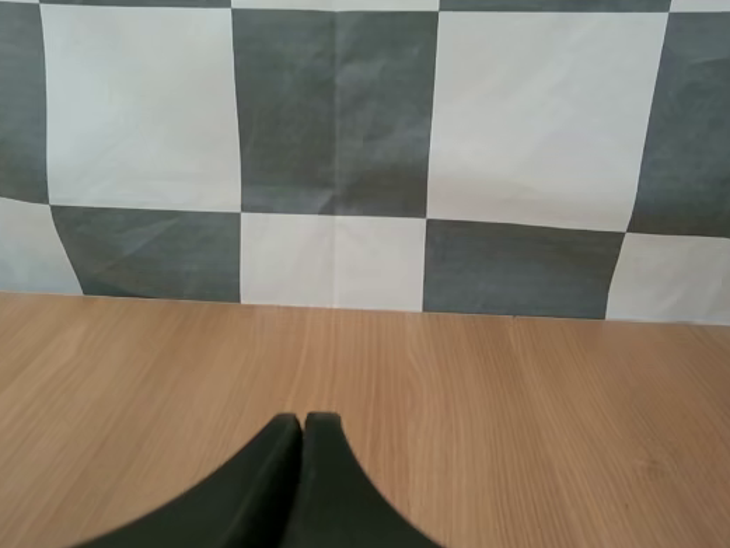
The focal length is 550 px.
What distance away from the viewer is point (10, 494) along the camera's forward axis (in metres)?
0.275

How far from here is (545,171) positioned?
1.374 feet

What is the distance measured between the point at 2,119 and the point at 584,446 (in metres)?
0.501

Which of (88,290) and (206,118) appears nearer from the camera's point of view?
(206,118)

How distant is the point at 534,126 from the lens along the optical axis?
408 millimetres

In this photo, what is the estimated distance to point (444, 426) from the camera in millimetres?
335

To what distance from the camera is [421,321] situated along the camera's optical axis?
0.443 m

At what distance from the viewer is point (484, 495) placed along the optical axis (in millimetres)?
289

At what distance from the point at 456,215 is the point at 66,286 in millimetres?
346

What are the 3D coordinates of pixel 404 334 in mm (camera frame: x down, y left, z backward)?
(47, -31, -426)

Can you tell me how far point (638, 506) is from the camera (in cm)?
28.7

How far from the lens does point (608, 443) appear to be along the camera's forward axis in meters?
0.328

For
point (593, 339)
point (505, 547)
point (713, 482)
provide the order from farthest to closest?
point (593, 339), point (713, 482), point (505, 547)

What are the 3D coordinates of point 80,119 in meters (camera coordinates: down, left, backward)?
(-0.124, 0.230, -0.439)

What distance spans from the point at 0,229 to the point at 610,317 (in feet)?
1.760

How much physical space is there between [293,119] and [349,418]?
23.6cm

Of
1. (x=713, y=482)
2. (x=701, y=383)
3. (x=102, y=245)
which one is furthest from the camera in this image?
(x=102, y=245)

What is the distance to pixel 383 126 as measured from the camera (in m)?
0.424

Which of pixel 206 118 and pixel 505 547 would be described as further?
pixel 206 118

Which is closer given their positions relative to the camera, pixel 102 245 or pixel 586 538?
pixel 586 538

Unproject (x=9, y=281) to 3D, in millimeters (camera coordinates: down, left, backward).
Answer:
(6, 325, -492)

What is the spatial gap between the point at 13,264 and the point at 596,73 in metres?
0.510

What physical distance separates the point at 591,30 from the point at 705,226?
17.3cm
